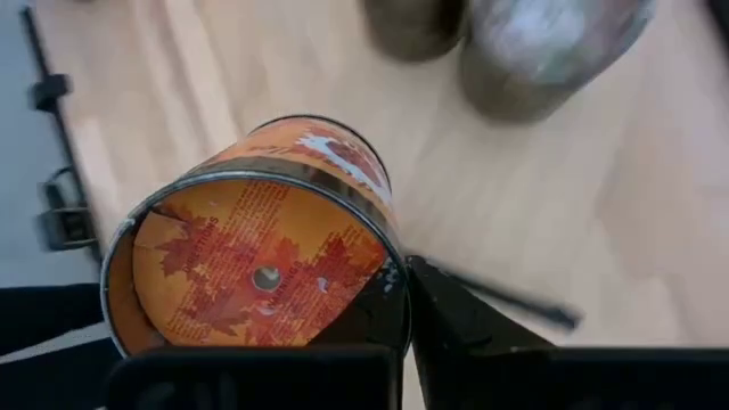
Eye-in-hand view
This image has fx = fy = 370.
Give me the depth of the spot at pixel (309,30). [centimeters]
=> Roughly 43.2 centimeters
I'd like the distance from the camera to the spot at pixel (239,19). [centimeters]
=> Roughly 44.8 centimeters
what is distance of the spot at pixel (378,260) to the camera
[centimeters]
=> Roughly 10.8 centimeters
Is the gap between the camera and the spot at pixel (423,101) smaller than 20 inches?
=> Yes
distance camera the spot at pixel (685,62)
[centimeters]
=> Roughly 36.2 centimeters
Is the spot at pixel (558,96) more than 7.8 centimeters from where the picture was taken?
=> Yes
